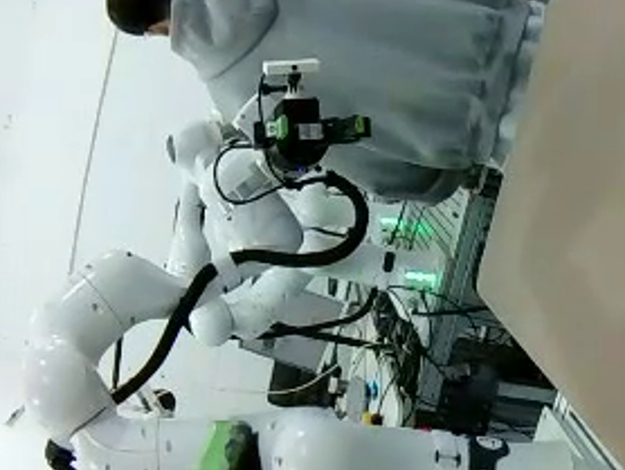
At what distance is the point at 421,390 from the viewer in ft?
7.135

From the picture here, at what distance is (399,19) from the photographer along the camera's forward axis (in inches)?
63.30

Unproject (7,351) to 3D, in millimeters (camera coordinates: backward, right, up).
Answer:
(-4703, -1866, -706)

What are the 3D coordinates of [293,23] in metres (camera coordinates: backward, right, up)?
(-1.631, -0.046, 0.429)

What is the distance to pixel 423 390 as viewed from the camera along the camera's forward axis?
85.58 inches

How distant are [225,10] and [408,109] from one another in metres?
0.427

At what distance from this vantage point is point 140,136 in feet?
14.837

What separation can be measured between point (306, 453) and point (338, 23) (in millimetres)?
970

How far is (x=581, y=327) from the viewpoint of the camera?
2.474ft

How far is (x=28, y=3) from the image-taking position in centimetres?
424.1

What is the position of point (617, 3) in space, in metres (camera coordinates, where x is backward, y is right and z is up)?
(-0.826, 0.330, 0.257)

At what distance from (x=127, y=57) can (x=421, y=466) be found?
3824mm

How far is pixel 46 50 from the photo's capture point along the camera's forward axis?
4.312 meters

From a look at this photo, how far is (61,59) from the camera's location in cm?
433.7

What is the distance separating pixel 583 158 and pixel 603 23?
166mm

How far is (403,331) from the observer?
2326 millimetres
